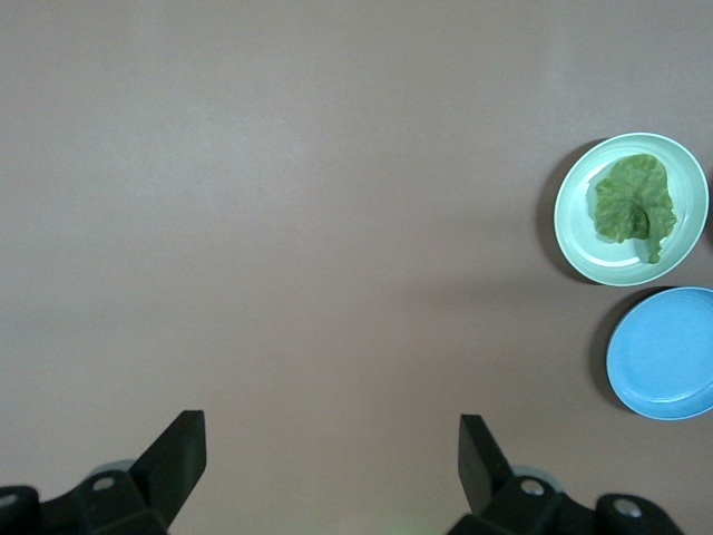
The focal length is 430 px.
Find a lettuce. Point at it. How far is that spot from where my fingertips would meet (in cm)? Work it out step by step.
Where the fingertips would meet: pixel (332, 435), depth ≈ 16.4 cm
Lettuce: pixel (635, 205), depth ≈ 57.1 cm
Ahead = object depth - fingertip depth = 57.1 - 16.4 = 40.7 cm
Right of the fingertips ≈ 37.8 cm
Down from the fingertips ≈ -15.1 cm
Distance = √(ahead² + right² + down²) = √(40.7² + 37.8² + (-15.1)²) = 57.6 cm
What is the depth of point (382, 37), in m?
0.542
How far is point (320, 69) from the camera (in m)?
0.550
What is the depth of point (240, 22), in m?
0.540
